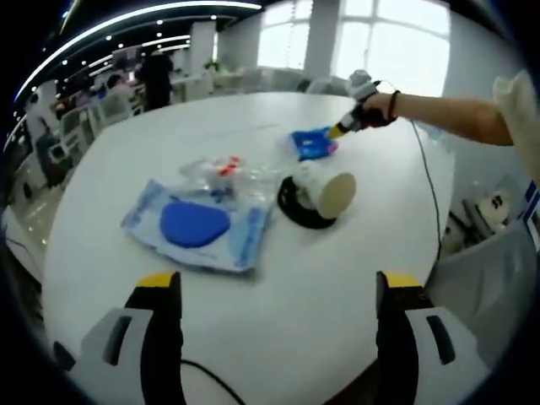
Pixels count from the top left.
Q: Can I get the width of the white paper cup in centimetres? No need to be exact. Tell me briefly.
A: Measured across, the white paper cup comes to 5 centimeters.
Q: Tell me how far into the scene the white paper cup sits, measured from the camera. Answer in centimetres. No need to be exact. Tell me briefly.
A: The white paper cup sits 22 centimeters from the camera.
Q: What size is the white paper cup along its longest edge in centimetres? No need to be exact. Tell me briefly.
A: End to end, the white paper cup spans about 9 centimeters.
